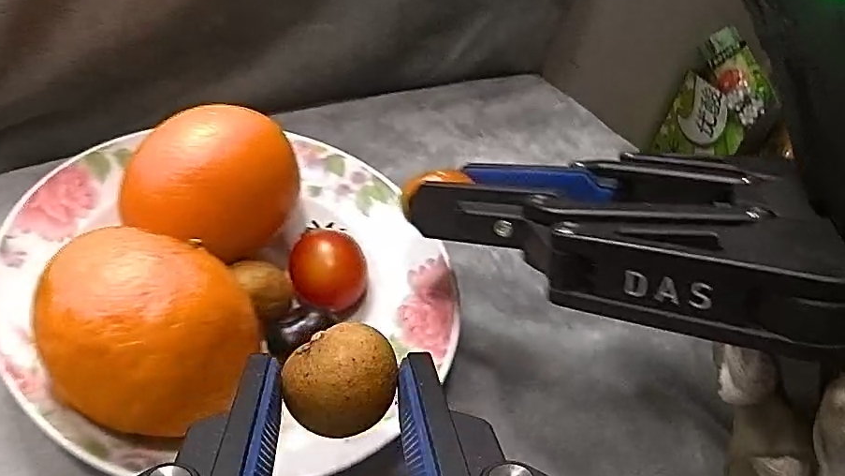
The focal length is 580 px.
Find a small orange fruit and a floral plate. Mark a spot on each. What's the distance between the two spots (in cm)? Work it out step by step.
Small orange fruit: pixel (212, 177), depth ≈ 19.9 cm
Floral plate: pixel (410, 304), depth ≈ 21.9 cm
Difference across the image ≈ 8.6 cm
Depth difference = 21.9 - 19.9 = 2.0 cm
Total distance = √(difference across the image² + depth difference²) = √(8.6² + 2.0²) = 8.8 cm
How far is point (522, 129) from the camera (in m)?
0.382
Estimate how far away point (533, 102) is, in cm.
41.6
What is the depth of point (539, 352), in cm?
23.5
